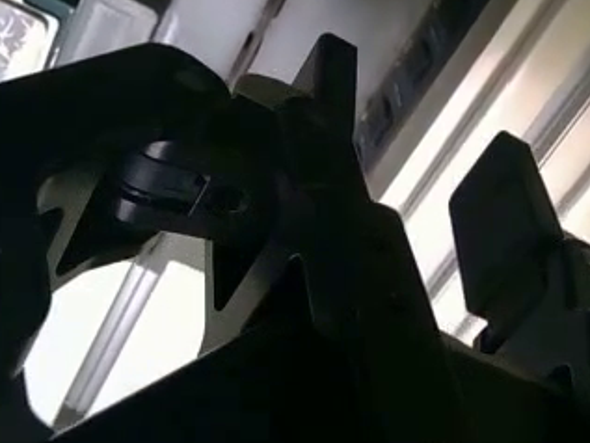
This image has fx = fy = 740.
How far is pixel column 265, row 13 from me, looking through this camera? about 6.8 in
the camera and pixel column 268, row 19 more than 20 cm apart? no
